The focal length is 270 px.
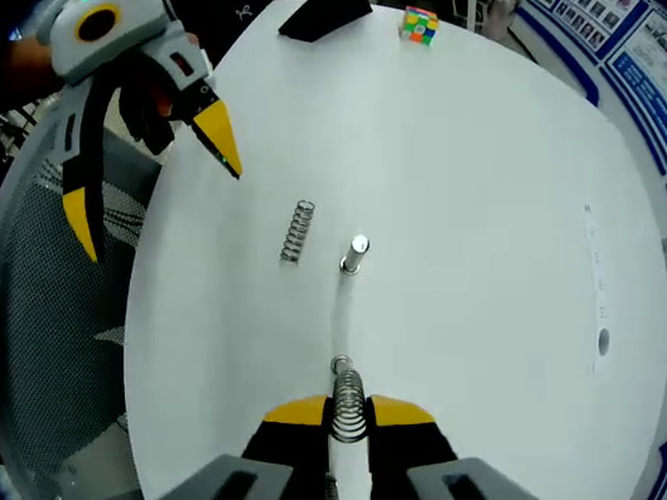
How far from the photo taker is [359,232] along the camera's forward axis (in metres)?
0.231

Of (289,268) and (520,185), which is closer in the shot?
(289,268)

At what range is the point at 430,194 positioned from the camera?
24.9cm

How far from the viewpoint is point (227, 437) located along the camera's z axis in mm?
171

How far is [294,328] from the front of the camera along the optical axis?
20.3 cm

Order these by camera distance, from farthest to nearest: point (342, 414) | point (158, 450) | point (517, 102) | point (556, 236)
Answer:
point (517, 102), point (556, 236), point (158, 450), point (342, 414)

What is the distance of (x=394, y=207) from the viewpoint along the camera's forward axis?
24.1cm

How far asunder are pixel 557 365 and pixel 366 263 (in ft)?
0.846

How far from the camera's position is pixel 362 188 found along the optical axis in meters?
0.245

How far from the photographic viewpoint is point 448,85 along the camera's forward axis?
0.313m

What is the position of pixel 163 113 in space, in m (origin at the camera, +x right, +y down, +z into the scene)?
(-0.126, -0.103, 0.148)

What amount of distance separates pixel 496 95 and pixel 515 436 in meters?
0.484

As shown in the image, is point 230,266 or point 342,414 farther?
point 230,266

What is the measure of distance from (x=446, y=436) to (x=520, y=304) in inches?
5.96

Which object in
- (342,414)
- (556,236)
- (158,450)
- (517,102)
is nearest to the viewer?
(342,414)

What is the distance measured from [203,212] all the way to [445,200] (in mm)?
235

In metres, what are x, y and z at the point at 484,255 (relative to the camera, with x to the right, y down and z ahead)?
(0.149, 0.003, 0.234)

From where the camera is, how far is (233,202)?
0.233 m

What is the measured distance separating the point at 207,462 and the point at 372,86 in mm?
449

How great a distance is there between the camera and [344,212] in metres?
0.236

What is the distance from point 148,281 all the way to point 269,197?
5.55 inches

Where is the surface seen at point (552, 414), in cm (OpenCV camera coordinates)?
(25.5, 18.7, 18.4)

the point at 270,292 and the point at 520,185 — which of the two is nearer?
the point at 270,292
